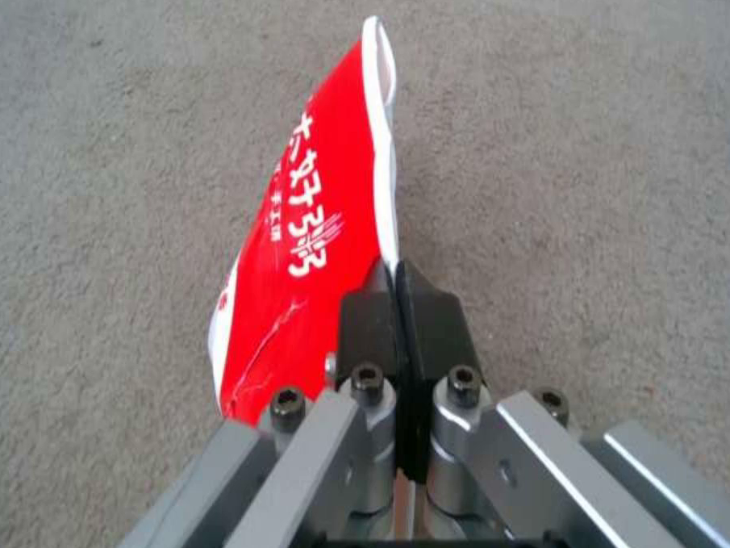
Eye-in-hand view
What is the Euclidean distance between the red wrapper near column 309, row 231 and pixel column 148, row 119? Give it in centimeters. 18.9
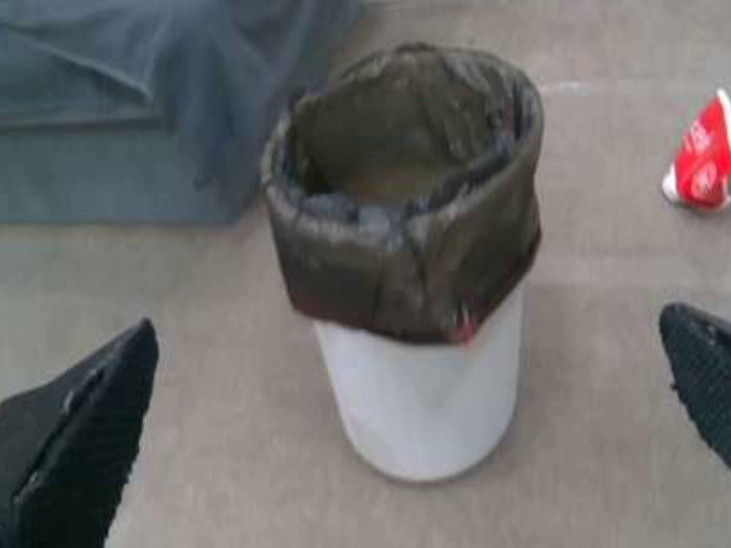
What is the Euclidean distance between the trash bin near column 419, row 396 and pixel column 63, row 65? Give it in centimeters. 69.2
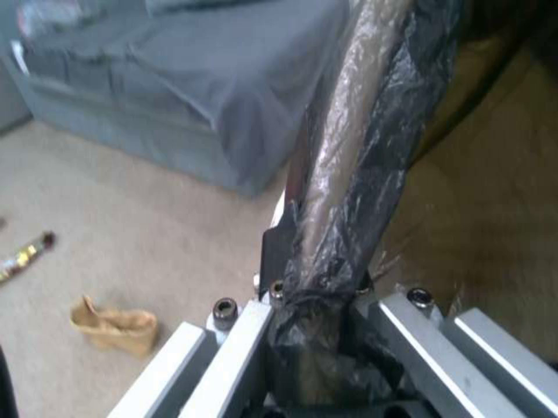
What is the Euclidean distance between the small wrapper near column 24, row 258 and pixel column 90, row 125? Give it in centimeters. 52.1
